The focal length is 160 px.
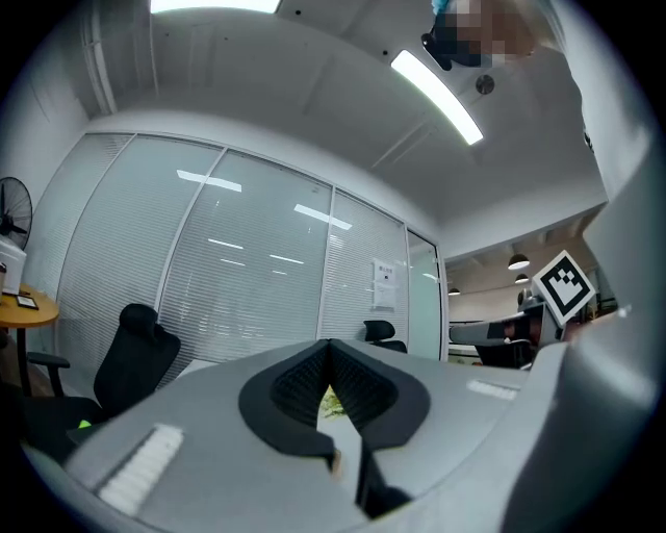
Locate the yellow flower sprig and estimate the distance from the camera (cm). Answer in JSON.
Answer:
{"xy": [329, 401], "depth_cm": 50.5}

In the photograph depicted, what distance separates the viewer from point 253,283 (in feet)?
3.22

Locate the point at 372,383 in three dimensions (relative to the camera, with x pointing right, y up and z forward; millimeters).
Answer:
(21, -59, 66)

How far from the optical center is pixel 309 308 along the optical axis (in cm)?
112.9

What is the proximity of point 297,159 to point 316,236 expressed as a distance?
2.899 feet

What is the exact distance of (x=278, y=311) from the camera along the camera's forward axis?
1017mm

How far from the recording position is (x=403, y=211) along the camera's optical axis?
2.15 meters

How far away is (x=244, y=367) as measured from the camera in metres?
0.07

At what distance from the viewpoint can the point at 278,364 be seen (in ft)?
0.24

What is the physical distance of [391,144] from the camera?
2.03 metres

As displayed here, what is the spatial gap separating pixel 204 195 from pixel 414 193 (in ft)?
10.10

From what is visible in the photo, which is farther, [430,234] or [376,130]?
[430,234]

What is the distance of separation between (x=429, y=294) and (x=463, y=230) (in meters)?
1.38

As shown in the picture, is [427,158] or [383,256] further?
[427,158]

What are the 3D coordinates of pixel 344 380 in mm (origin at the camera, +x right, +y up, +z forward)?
(9, -74, 87)

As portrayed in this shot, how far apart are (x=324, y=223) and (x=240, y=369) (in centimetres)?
137.7

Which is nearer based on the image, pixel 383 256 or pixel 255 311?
pixel 255 311

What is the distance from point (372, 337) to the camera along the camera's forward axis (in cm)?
117.8
